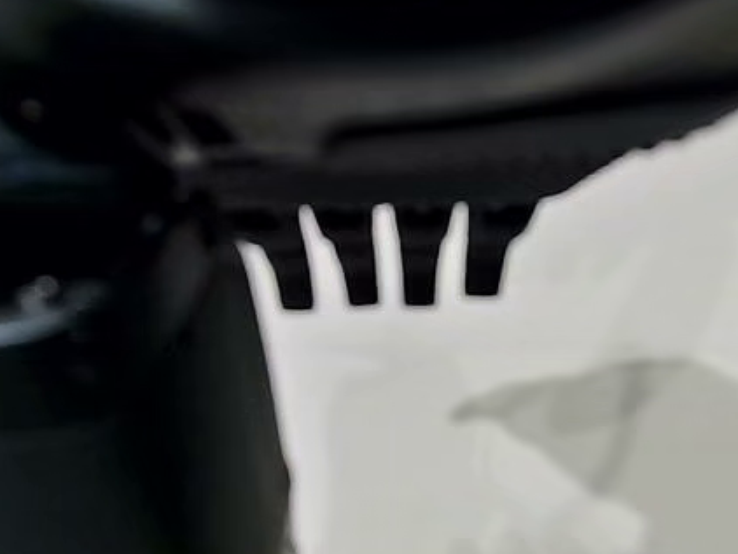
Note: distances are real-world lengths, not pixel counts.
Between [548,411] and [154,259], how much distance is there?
8.32 inches

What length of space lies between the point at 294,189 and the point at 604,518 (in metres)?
0.20

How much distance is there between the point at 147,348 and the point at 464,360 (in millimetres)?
227

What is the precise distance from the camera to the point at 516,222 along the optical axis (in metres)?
0.11

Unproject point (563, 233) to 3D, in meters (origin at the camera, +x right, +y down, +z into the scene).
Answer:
(0.110, -0.025, 0.290)

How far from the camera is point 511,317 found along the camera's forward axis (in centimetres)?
27.9

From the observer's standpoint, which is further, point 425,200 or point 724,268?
point 724,268

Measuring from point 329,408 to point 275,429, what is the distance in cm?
22.1

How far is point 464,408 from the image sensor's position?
0.870 ft

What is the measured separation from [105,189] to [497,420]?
0.22 metres

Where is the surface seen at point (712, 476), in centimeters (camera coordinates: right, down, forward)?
(13.0, 7.5, 18.7)

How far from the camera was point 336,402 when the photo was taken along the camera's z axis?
0.32 metres

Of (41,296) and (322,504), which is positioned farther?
(322,504)

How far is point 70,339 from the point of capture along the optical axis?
0.216ft

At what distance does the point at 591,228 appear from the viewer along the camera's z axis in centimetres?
28.1

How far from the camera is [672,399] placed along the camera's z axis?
21.0 cm

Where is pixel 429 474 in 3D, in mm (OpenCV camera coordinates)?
(30, 98, 255)

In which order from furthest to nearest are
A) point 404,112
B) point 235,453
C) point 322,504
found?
point 322,504
point 235,453
point 404,112

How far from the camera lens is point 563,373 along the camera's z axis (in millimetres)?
245

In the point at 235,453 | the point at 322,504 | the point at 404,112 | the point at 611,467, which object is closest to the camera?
the point at 404,112

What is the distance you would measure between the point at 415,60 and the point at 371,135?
1.2 centimetres

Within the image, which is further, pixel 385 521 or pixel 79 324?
pixel 385 521

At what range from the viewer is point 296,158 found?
66mm
